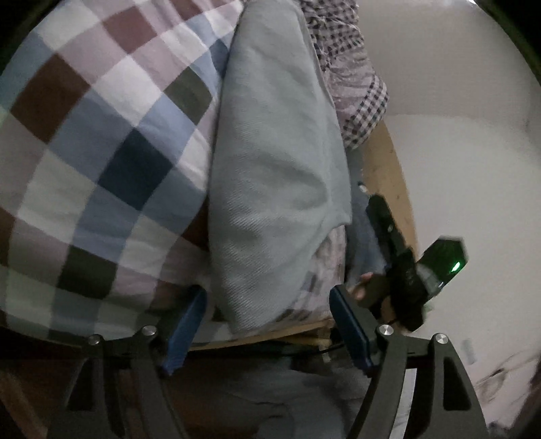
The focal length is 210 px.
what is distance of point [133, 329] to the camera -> 7.9 centimetres
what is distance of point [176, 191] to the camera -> 7.8 centimetres
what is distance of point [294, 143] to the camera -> 11.5 centimetres
